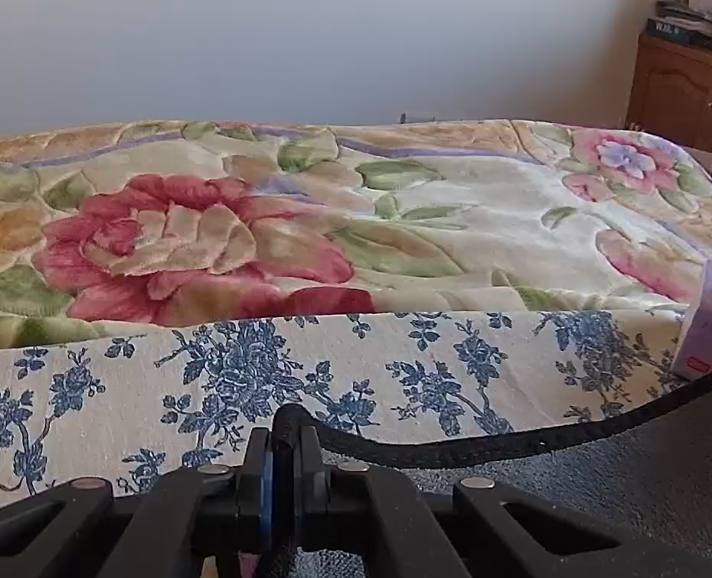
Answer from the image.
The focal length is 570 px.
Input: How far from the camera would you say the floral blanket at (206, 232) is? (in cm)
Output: 47.6 centimetres from the camera.
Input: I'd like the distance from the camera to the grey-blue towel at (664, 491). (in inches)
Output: About 7.6 inches.
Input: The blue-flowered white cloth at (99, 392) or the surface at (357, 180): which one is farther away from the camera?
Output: The surface at (357, 180) is further away.
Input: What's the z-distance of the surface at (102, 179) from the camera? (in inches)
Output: Roughly 21.2 inches.
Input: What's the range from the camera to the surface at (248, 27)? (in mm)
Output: The depth is 1283 millimetres.
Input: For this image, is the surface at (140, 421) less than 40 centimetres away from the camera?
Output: yes
